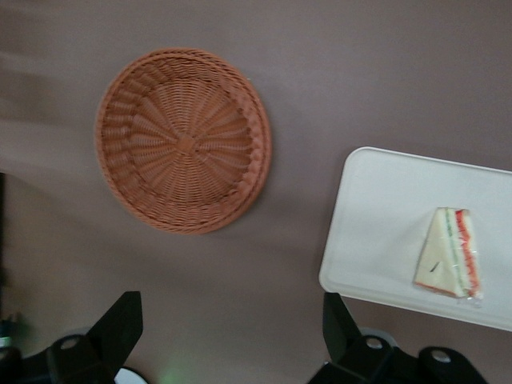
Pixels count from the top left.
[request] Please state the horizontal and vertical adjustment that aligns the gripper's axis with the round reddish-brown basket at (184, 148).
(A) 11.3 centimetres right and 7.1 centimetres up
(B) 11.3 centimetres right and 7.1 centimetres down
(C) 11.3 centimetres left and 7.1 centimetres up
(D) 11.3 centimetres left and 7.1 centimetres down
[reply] (C) 11.3 centimetres left and 7.1 centimetres up
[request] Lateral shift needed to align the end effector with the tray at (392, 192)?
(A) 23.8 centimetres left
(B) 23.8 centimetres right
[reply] (B) 23.8 centimetres right
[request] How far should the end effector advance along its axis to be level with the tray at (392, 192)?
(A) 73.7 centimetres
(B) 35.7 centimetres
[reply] (B) 35.7 centimetres
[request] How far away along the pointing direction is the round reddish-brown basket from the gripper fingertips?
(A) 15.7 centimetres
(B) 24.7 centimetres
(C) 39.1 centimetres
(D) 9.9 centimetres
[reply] (C) 39.1 centimetres
